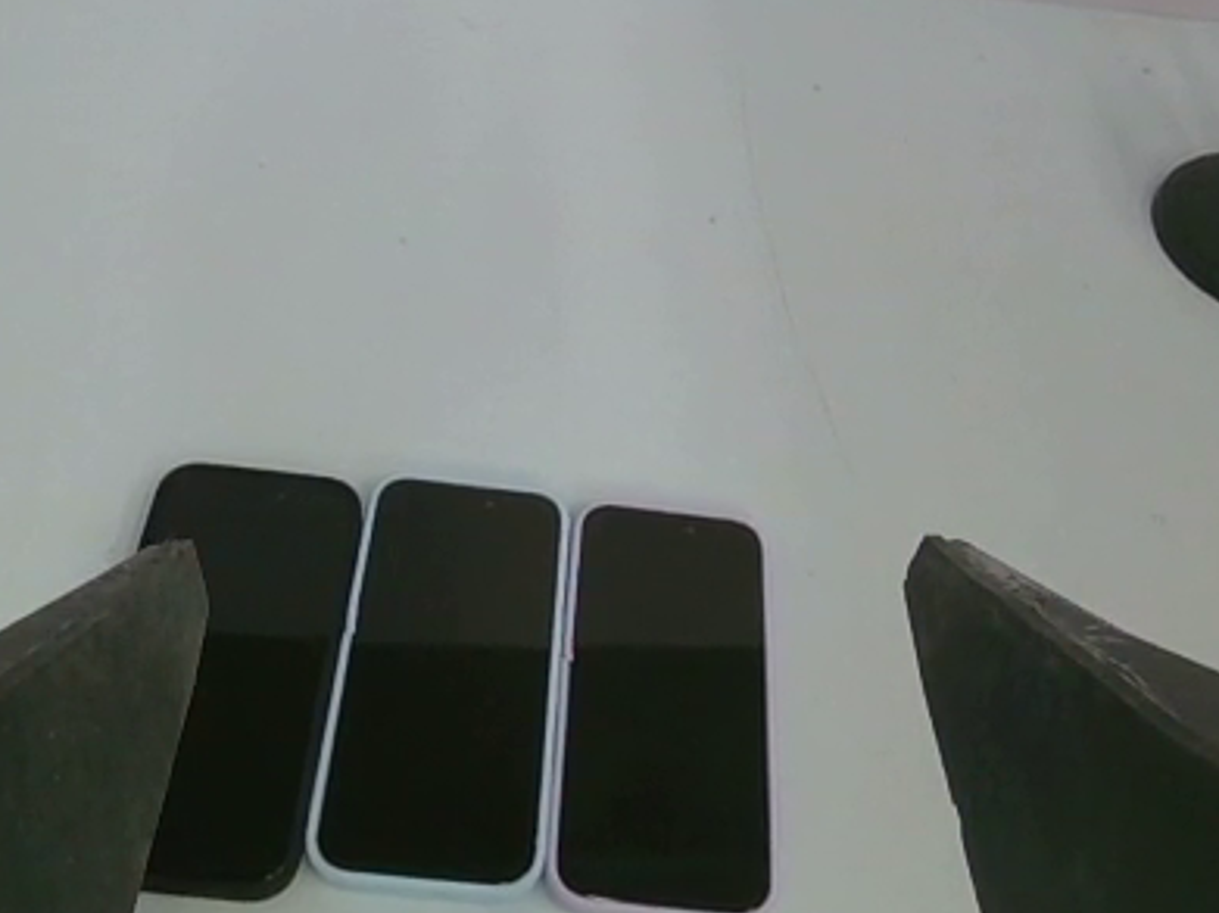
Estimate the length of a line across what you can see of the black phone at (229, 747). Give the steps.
Real span ≈ 15.1 cm
Endpoints: (214, 897), (258, 472)
Apparent span = √((258 - 214)² + (897 - 472)²) = 427 px
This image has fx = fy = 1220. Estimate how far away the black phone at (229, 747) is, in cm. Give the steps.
Distance from the camera = focal length × real span / apparent span = 1220 × 15.1 / 427 = 43.1 cm
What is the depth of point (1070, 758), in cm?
9.9
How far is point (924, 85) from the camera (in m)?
0.668
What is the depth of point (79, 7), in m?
0.615
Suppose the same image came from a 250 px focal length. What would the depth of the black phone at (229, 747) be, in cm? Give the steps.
Distance from the camera = focal length × real span / apparent span = 250 × 15.1 / 427 = 8.8 cm
